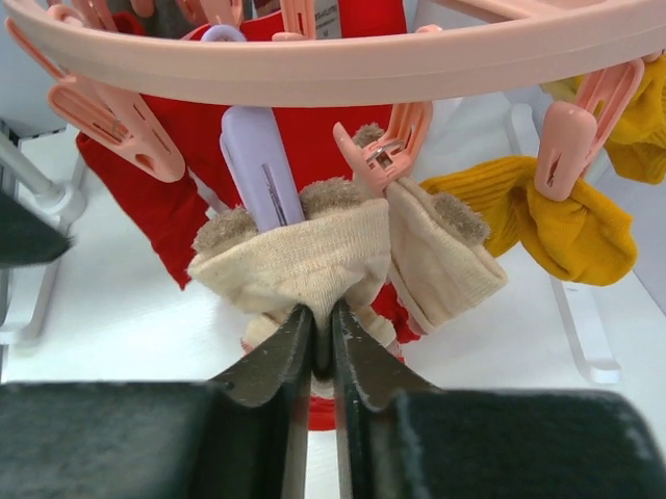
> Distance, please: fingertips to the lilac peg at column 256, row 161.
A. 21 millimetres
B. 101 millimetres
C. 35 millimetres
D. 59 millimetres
D
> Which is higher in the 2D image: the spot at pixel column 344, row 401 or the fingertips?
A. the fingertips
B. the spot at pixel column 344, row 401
A
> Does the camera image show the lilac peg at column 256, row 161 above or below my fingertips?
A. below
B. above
B
